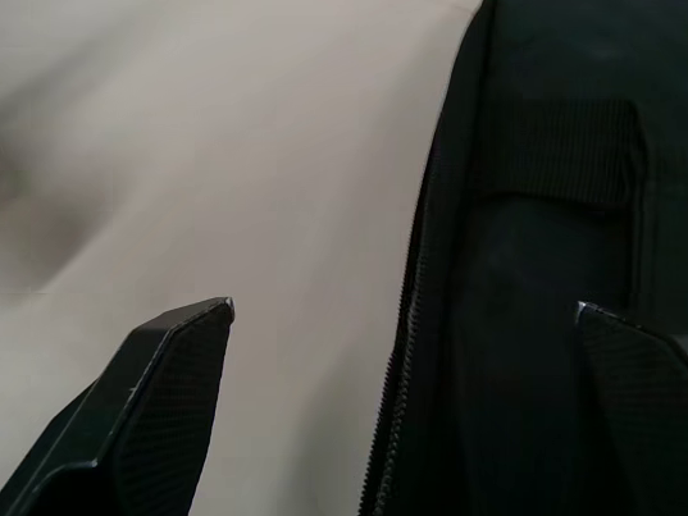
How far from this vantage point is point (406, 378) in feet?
0.36

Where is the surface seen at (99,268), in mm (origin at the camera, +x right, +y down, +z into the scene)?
(-93, 4, 193)

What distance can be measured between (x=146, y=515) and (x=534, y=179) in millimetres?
132

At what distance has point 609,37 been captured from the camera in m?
0.18

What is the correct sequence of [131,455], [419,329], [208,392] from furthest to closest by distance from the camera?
[419,329] → [208,392] → [131,455]

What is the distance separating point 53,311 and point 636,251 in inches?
7.49

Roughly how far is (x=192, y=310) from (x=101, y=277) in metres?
0.12

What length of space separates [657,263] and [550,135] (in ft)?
0.18

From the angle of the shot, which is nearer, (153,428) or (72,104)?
(153,428)

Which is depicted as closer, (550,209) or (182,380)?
(182,380)

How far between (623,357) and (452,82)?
0.11 m

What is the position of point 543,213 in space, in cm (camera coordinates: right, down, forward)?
(5.7, -1.3, 14.5)

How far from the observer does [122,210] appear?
208 millimetres

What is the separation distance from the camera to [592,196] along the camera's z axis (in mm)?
143

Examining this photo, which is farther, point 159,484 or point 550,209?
point 550,209

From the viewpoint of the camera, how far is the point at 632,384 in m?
0.08

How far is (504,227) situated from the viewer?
0.14m

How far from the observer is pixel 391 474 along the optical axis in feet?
0.32

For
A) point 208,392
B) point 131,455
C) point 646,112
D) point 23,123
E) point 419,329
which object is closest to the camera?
point 131,455

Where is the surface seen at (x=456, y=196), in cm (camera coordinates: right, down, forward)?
(3.1, -1.7, 13.9)

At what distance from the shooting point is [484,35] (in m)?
0.20

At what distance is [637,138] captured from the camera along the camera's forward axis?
151 mm
